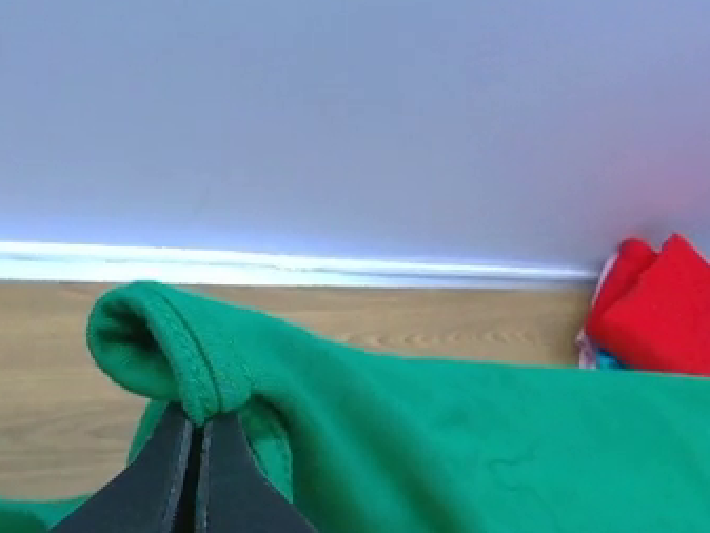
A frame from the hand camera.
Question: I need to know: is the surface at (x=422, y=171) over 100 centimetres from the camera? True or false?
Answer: False.

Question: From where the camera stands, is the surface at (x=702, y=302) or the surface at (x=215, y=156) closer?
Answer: surface at (x=215, y=156)

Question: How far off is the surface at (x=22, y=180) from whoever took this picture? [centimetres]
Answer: 61.1

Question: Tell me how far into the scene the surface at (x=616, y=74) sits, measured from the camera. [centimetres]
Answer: 73.2

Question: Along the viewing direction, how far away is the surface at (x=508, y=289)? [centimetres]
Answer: 91.5

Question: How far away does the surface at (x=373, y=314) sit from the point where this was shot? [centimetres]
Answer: 80.2

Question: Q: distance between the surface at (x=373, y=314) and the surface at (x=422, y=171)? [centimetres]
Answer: 14.4

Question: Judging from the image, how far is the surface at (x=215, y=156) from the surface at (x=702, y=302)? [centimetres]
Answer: 53.7

